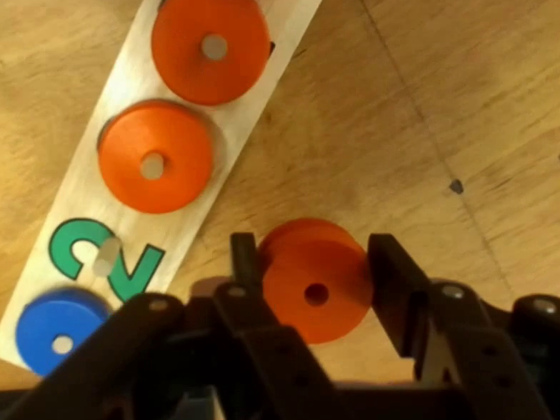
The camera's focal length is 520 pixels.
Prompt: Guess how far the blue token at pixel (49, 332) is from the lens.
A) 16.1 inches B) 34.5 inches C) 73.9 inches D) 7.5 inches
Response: D

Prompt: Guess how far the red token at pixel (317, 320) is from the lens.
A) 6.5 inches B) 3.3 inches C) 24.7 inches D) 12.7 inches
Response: A

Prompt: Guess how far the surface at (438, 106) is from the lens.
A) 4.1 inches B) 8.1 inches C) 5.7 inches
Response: B

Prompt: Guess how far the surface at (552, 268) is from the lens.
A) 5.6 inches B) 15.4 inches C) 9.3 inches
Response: C

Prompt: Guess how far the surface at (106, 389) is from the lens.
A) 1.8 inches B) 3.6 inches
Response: B

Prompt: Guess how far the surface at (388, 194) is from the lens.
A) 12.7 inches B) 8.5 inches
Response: B

